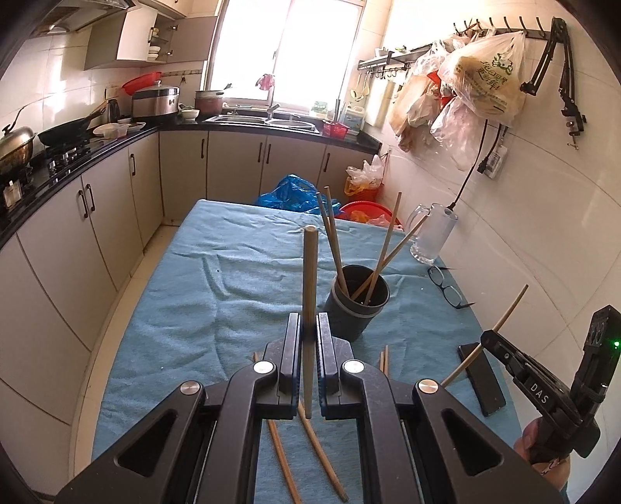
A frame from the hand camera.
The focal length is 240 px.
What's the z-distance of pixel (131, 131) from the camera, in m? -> 0.902 m.
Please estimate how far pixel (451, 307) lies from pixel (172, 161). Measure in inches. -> 65.2 in.
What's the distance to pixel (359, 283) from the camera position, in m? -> 0.356 m.
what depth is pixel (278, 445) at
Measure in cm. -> 21.3 cm.
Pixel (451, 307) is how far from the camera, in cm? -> 47.8 cm.
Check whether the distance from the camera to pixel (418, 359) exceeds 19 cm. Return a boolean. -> True
